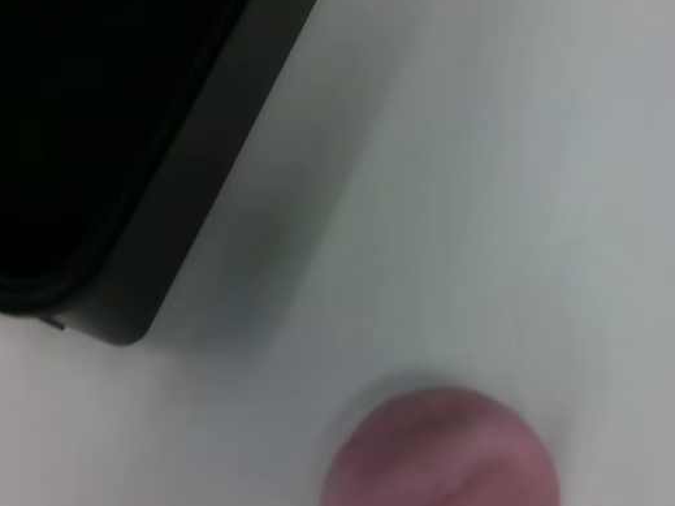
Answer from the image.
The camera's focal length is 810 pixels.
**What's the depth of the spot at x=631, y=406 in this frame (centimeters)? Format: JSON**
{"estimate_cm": 28}

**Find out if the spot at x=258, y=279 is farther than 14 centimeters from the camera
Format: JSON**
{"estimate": true}

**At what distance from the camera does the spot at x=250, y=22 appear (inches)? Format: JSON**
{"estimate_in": 8}

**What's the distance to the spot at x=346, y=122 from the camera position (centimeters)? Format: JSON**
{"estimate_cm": 28}

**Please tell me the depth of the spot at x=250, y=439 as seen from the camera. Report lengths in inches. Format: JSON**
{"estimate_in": 10}

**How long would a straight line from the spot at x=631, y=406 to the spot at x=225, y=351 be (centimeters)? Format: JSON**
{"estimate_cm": 14}

